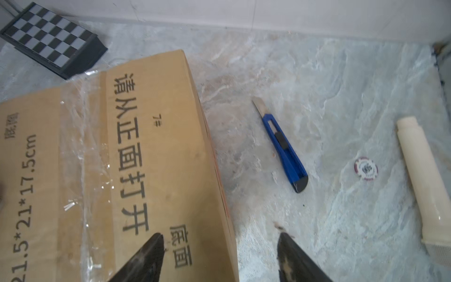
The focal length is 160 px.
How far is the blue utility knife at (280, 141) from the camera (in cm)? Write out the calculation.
Physical size ~ 20.1 cm
Edges: (258, 97), (304, 189)
Apparent size = sqrt((304 - 258)**2 + (189 - 97)**2) = 103 px
Distance from the camera = focal length * physical size / apparent size = 160 * 20.1 / 103 = 31.2 cm
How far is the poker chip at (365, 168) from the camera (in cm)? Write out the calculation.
Physical size ~ 3.9 cm
Edges: (360, 176), (372, 160)
Apparent size = sqrt((372 - 360)**2 + (176 - 160)**2) = 20 px
Distance from the camera = focal length * physical size / apparent size = 160 * 3.9 / 20 = 31.2 cm
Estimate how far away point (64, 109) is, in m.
0.157
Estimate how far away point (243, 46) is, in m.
0.403
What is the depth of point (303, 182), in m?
0.290
